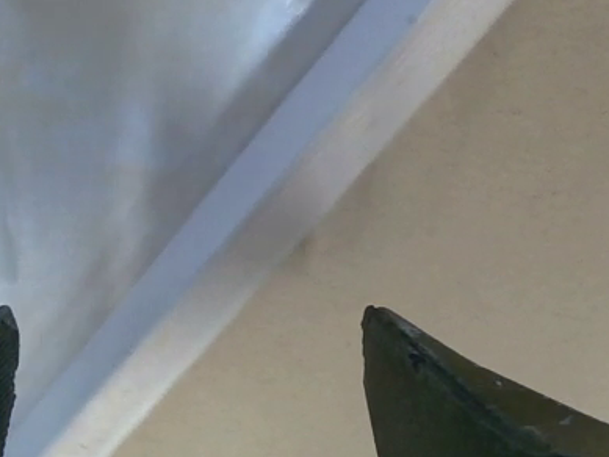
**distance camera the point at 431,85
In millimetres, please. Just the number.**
167

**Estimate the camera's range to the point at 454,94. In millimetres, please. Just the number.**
170

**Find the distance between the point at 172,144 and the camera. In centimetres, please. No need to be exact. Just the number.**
15

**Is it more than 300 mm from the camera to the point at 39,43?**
no

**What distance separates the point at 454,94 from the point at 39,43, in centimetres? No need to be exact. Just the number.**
10

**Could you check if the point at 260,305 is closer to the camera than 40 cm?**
yes

